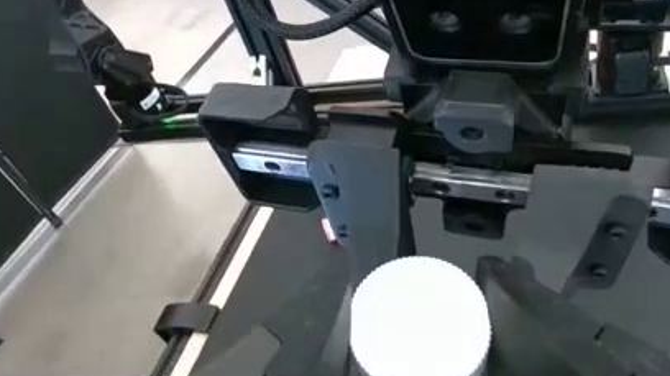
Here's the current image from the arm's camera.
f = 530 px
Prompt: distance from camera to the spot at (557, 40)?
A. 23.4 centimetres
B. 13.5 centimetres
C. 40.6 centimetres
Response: B

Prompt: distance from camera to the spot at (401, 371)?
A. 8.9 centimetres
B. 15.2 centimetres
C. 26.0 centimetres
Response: A

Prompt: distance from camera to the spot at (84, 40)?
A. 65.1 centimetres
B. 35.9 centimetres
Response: A

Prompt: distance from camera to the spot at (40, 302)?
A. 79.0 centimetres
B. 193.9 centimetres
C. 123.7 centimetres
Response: B

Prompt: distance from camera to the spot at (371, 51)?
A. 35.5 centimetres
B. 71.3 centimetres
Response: B

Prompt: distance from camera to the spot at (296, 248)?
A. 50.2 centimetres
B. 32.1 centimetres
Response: A

